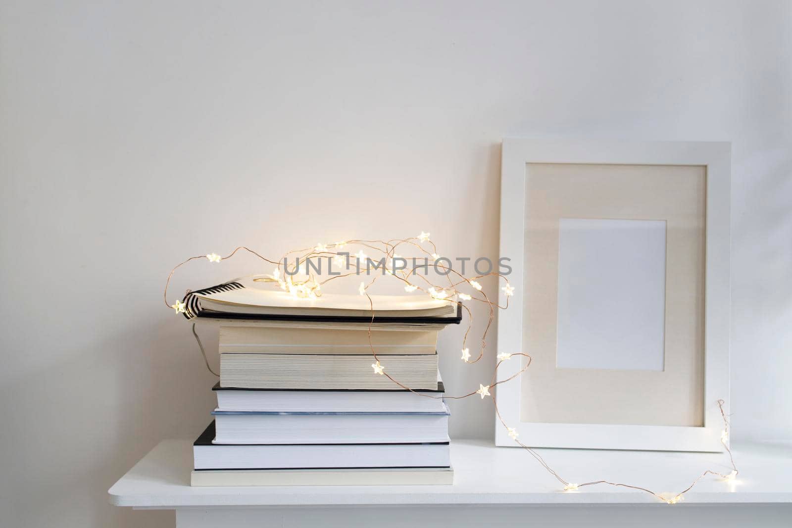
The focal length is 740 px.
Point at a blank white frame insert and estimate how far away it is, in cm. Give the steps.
Pixel: (612, 294)
Edges: (610, 369), (612, 220)
Size in the image = √((612 - 610)² + (369 - 220)²) = 149 px
Actual size ≈ 15.2 cm
Distance = focal length · actual size / size in the image = 740 · 15.2 / 149 = 75.5 cm
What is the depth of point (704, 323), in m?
0.753
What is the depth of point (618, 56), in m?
0.773
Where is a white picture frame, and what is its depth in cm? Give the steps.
Pixel: (711, 293)
Edges: (614, 141), (621, 447)
Size in the image = √((621 - 614)² + (447 - 141)²) = 306 px
Actual size ≈ 31.2 cm
Distance = focal length · actual size / size in the image = 740 · 31.2 / 306 = 75.5 cm
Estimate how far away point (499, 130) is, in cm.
77.0
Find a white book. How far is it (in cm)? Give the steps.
Pixel: (321, 476)
Edges: (190, 476), (451, 476)
Size in the image = 451 - 190 = 261 px
Actual size ≈ 22.4 cm
Distance = focal length · actual size / size in the image = 740 · 22.4 / 261 = 63.5 cm
